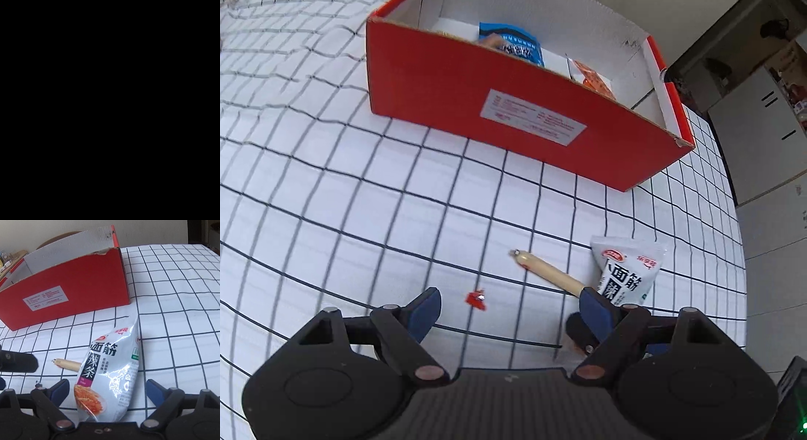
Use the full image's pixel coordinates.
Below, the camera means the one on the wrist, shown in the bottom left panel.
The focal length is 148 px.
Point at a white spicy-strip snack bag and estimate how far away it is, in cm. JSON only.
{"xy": [111, 376], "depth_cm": 14.9}
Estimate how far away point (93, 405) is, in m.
0.130
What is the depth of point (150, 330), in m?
0.207
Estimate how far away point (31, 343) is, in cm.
25.6
